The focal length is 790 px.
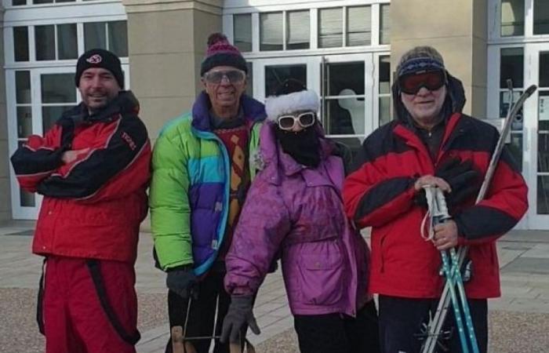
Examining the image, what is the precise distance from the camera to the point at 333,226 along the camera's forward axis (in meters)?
3.44

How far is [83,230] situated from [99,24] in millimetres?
8864

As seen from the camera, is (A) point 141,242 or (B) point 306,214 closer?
(B) point 306,214

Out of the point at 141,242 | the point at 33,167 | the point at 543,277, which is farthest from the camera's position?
the point at 141,242

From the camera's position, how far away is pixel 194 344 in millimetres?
3973

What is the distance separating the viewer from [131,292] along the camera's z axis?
3.97 metres

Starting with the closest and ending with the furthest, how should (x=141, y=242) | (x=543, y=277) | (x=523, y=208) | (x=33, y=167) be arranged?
(x=523, y=208)
(x=33, y=167)
(x=543, y=277)
(x=141, y=242)

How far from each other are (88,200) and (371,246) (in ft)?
4.44

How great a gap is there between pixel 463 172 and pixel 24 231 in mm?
10029

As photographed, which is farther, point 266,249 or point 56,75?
point 56,75

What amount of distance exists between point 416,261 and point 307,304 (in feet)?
1.81

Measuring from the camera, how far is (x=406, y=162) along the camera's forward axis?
3.21 m

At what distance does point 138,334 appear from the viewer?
159 inches

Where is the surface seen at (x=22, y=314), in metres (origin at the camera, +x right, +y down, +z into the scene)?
(-2.19, 1.20, 6.91)

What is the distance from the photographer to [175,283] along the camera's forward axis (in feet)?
12.1

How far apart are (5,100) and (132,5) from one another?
3150mm

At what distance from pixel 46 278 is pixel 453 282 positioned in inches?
78.5

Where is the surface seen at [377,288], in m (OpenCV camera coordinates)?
(0.42, 0.46, 3.26)

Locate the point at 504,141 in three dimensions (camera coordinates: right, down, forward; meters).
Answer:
(0.90, -0.14, 3.12)

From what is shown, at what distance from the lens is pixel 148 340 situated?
593 centimetres

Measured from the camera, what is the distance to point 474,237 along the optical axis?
9.91 feet

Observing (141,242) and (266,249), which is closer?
(266,249)

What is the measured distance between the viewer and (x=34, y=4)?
40.8 ft
